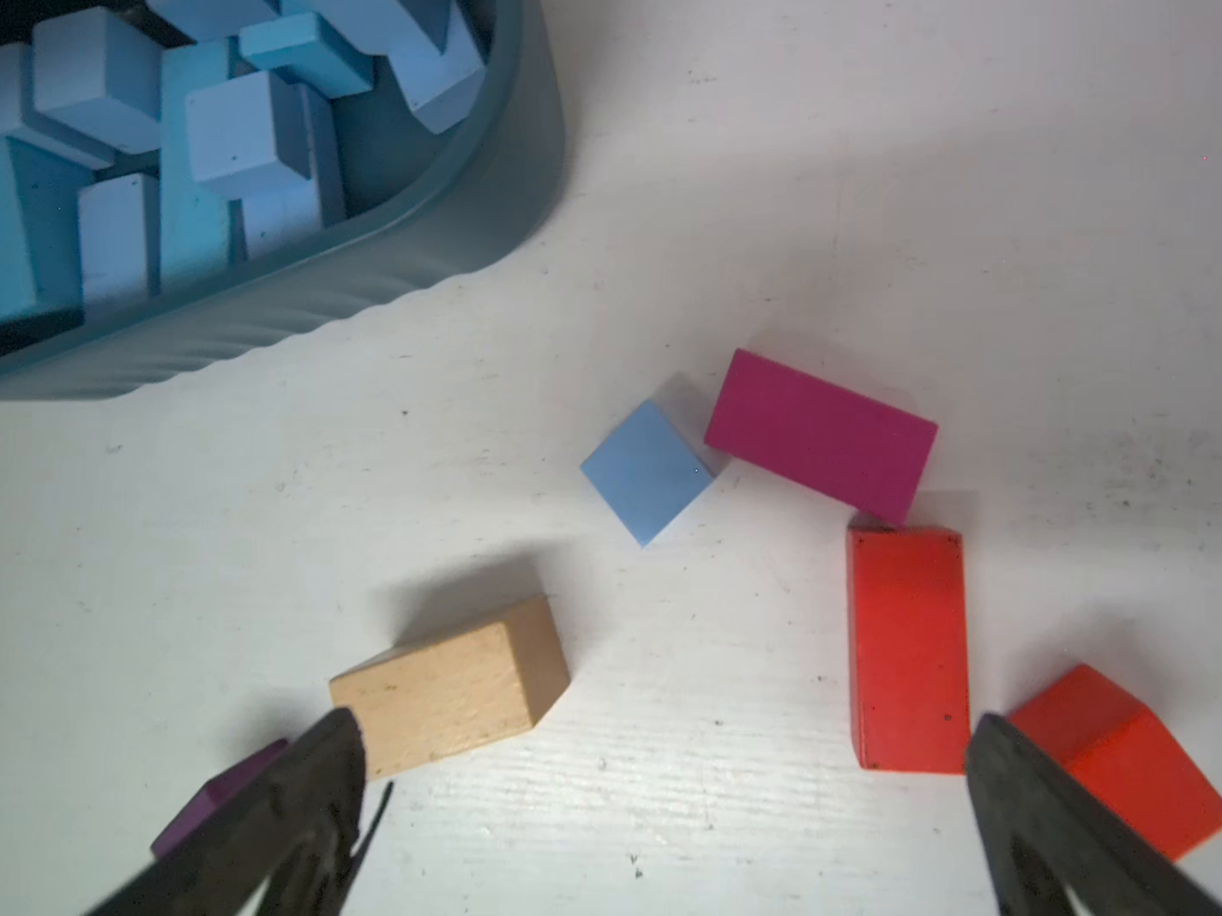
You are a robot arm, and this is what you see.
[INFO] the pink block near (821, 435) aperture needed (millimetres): 28
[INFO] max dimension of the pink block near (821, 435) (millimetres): 60
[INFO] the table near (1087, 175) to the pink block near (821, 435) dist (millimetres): 108
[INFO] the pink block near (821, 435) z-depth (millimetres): 165
